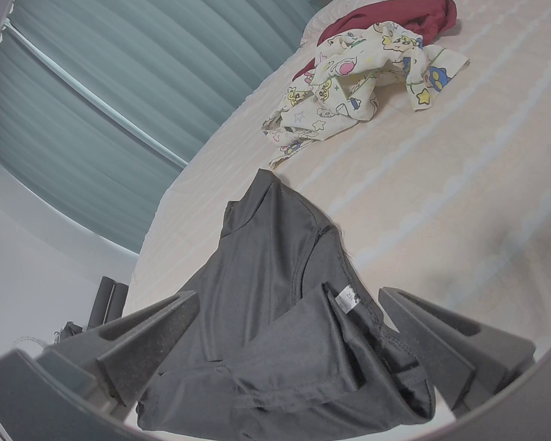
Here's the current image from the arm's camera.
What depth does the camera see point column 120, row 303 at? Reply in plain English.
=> I'd estimate 1.791 metres.
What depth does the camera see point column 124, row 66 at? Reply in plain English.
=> I'd estimate 0.948 metres.
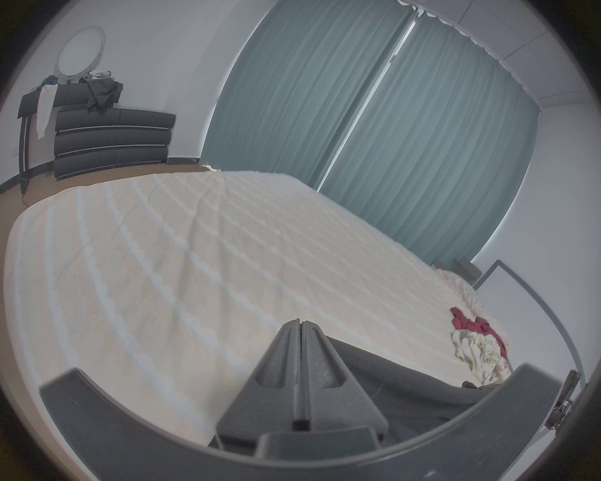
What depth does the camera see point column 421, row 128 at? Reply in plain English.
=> I'd estimate 1.015 metres.
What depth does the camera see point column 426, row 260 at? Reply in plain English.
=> I'd estimate 1.432 metres.
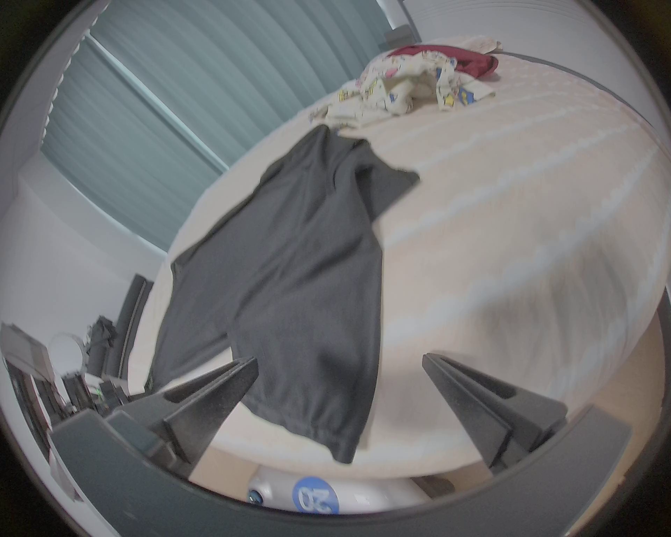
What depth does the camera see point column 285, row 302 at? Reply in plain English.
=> I'd estimate 0.169 metres.
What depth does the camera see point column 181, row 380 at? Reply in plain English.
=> I'd estimate 0.209 metres.
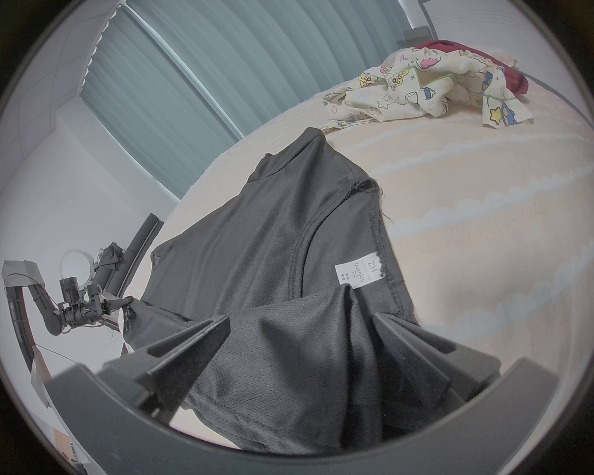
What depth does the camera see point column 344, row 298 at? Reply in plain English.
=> I'd estimate 0.093 metres.
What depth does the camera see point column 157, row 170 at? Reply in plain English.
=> I'd estimate 1.704 metres.
